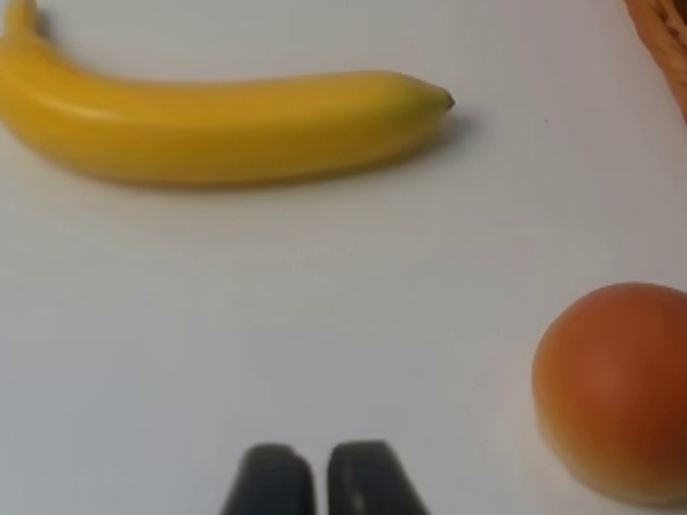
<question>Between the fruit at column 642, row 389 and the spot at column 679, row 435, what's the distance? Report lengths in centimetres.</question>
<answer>Best guess: 1.6 centimetres.</answer>
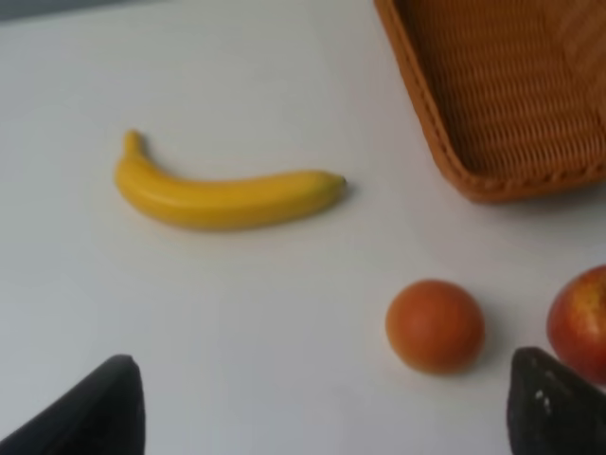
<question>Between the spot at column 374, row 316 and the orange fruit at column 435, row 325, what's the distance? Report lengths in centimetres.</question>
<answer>Best guess: 6.1 centimetres.</answer>
